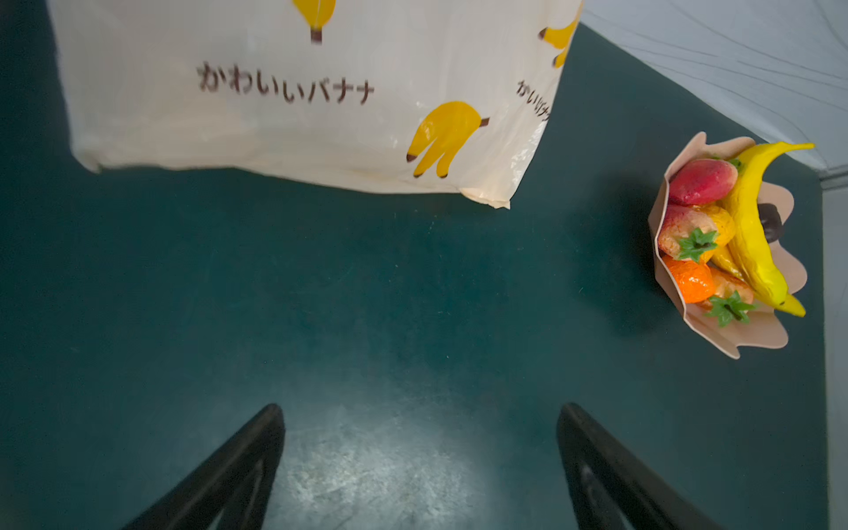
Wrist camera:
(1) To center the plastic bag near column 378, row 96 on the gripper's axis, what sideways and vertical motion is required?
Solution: Left: 2.1 centimeters and up: 8.9 centimeters.
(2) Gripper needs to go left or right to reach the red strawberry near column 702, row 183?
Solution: Right.
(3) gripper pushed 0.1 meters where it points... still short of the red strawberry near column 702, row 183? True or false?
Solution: True.
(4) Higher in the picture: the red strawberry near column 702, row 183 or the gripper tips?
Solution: The red strawberry near column 702, row 183.
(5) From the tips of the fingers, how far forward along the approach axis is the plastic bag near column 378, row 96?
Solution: About 11.7 centimeters.
